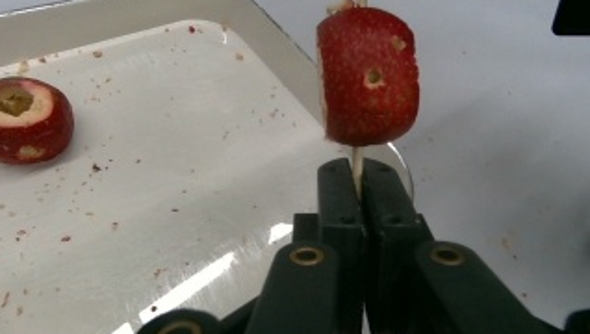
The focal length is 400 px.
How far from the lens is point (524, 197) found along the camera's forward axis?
194 millimetres

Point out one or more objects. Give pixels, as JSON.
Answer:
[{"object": "skewer", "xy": [357, 169]}]

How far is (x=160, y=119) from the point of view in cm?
16.2

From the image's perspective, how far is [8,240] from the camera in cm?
12.4

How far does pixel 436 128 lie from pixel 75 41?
172mm

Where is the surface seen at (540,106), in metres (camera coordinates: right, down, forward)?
(0.153, -0.037, 0.242)

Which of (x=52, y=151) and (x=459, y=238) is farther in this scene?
(x=459, y=238)

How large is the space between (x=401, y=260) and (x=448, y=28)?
0.773 feet

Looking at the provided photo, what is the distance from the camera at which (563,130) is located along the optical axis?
234 millimetres

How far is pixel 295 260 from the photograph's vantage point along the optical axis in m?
0.07

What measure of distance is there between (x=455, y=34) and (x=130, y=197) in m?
0.23

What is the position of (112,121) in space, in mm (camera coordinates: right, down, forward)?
(-70, -17, 156)

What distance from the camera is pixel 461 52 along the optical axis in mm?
252

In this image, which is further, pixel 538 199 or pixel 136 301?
pixel 538 199

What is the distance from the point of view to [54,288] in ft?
0.39

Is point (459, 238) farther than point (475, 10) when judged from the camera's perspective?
No

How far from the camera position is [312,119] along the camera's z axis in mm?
182

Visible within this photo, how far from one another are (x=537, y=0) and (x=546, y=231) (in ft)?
0.77
